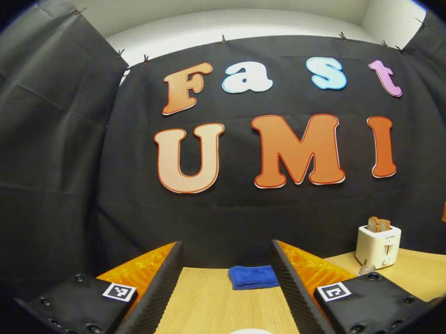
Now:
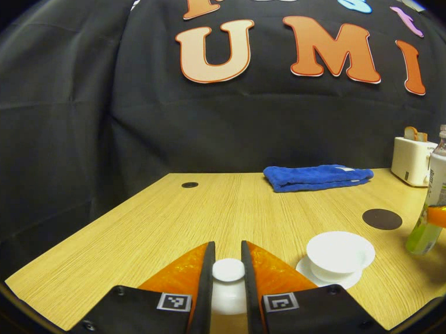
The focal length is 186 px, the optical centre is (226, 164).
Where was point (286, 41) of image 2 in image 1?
[253, 148]
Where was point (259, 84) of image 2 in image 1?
[226, 196]
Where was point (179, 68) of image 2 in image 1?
[156, 174]
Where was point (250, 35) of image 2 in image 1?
[219, 144]
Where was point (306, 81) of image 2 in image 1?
[270, 192]
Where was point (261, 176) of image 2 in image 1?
[226, 273]
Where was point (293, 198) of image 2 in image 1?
[247, 295]
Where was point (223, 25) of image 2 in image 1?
[196, 129]
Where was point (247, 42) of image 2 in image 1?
[216, 152]
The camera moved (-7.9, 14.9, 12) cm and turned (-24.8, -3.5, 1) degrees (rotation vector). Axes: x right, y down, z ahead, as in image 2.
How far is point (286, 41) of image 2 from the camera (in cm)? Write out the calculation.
Match in image 1: (253, 148)
Lens distortion: too large to triangulate
Depth by eye: about 53.8 cm
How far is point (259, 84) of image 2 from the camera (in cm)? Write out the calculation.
Match in image 1: (226, 196)
Lens distortion: too large to triangulate
Depth by eye: about 62.0 cm
